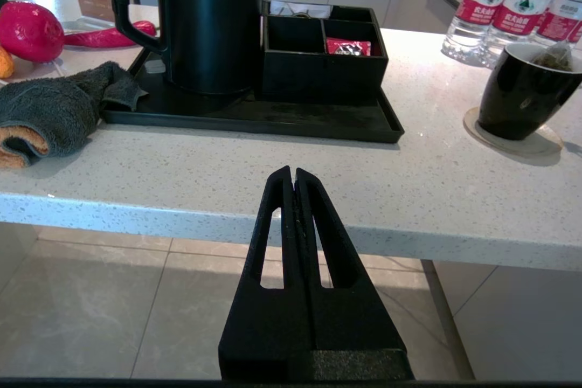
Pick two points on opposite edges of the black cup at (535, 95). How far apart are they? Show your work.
Actual size ≈ 8.4 cm
Opposite edges: (492, 73), (559, 108)
Size in pixels = √((559 − 492)² + (108 − 73)²) = 76 px
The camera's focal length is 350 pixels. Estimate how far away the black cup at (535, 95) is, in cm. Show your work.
Distance from the camera = focal length × actual size / size in pixels = 350 × 8.4 / 76 = 38.7 cm
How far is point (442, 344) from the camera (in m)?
1.149
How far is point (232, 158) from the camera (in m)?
0.377
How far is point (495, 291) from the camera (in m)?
0.992
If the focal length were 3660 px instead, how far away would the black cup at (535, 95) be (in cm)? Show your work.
Distance from the camera = focal length × actual size / size in pixels = 3660 × 8.4 / 76 = 404.5 cm
